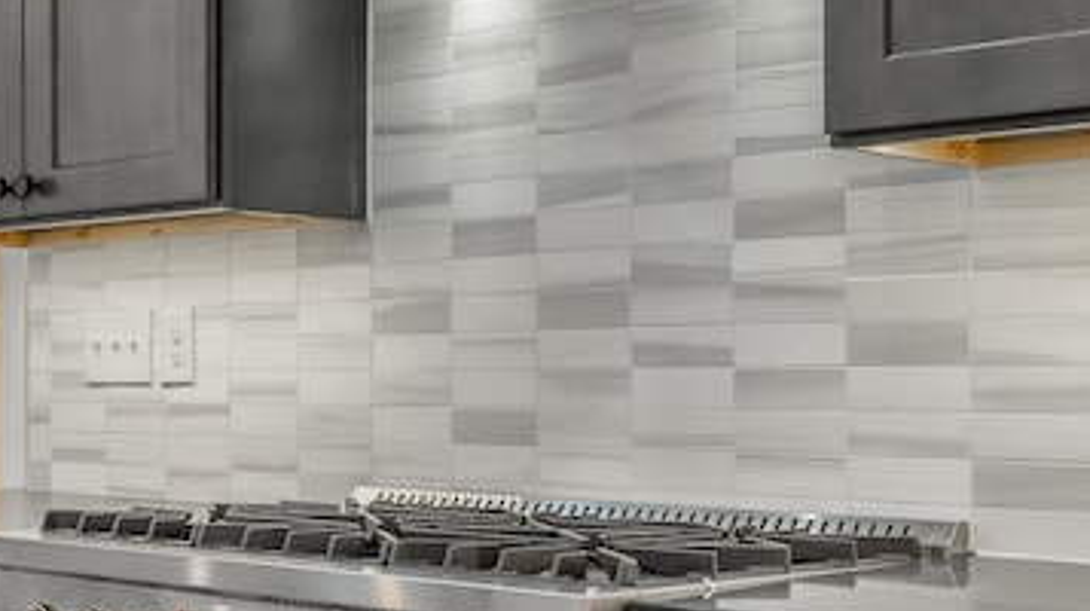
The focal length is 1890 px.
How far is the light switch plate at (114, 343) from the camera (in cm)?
314.6
